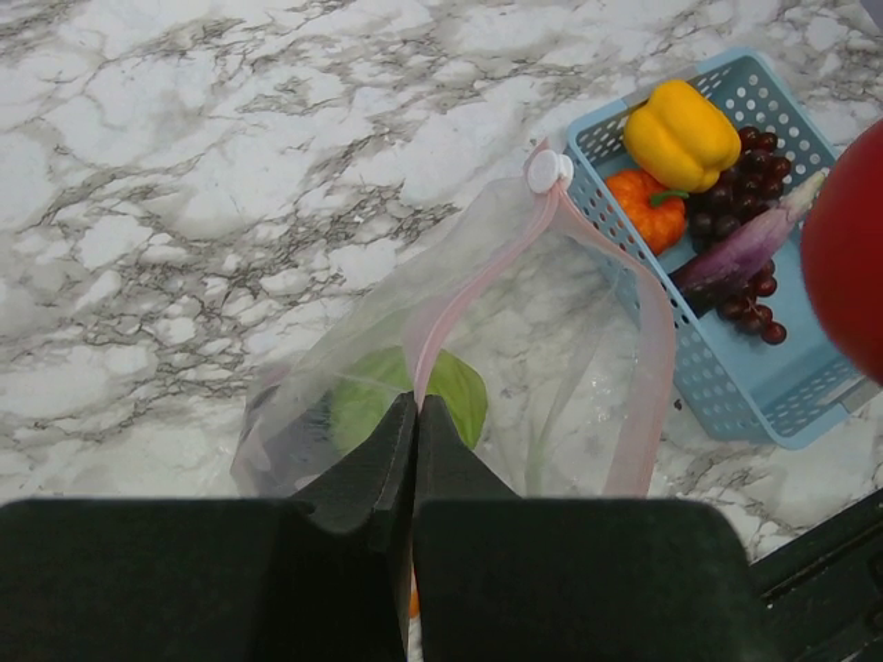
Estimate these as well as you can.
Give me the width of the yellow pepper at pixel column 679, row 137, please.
8.4 centimeters

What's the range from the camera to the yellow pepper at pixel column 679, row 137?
42.0 centimeters

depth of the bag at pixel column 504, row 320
46.6 centimeters

